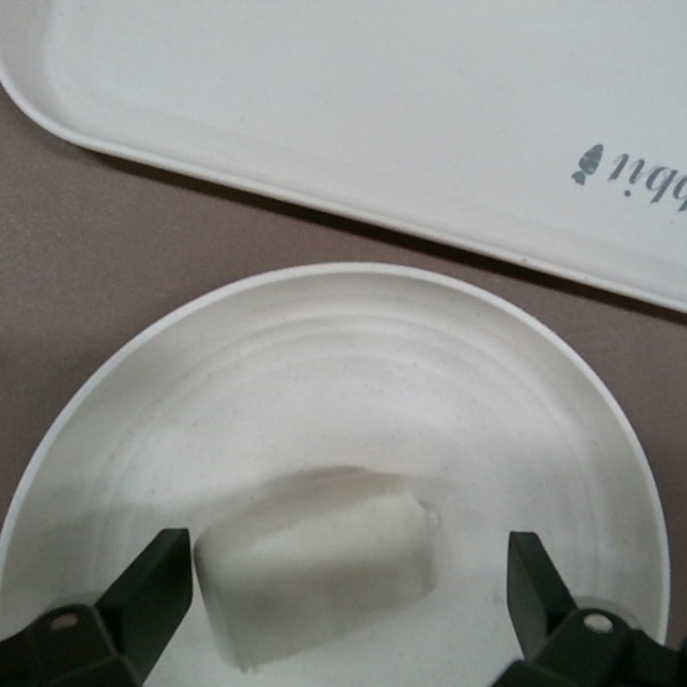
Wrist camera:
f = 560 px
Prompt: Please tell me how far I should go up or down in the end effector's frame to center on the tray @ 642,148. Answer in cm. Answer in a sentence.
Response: The up/down move of the end effector in its own frame that lines it up with the tray @ 642,148 is 13.2 cm up.

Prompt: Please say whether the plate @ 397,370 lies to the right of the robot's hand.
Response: Yes.

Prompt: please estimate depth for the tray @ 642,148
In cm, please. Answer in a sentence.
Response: The range from the camera to the tray @ 642,148 is 20.0 cm.

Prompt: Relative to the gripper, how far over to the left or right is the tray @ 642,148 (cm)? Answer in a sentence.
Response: The TCP must translate sideways to align with the tray @ 642,148, by 10.3 cm to the right.

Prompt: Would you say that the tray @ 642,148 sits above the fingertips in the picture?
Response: Yes.

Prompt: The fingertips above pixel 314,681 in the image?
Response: Yes.

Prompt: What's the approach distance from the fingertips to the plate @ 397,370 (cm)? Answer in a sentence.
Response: Along the gripper's pointing direction, the plate @ 397,370 lies ahead of the fingertips by 2.2 cm.

